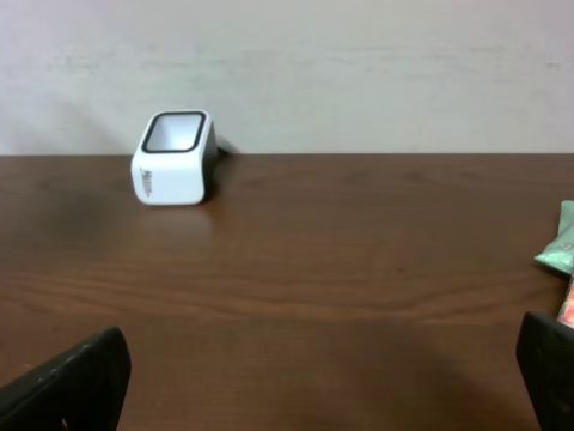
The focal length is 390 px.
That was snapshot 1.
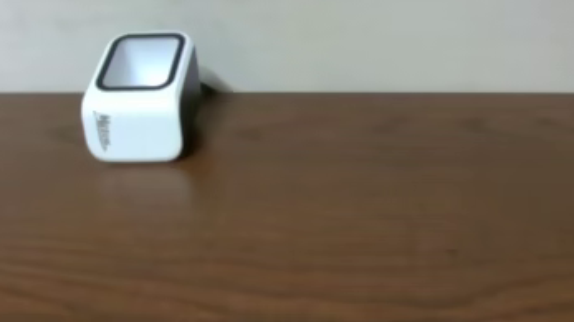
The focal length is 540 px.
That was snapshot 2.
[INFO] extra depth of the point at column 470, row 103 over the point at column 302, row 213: 15.2 centimetres.
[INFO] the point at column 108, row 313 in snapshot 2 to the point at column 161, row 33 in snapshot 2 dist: 29.5 centimetres.
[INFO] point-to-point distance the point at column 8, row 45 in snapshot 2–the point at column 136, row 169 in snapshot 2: 28.2 centimetres.
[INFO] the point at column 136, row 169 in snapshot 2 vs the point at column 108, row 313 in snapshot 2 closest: The point at column 108, row 313 in snapshot 2.
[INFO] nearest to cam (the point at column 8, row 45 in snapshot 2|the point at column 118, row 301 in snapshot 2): The point at column 118, row 301 in snapshot 2.
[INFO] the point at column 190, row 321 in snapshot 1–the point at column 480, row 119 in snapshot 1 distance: 48.1 centimetres.
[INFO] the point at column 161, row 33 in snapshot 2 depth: 54.0 centimetres.
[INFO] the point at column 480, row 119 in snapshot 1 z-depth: 54.8 centimetres.
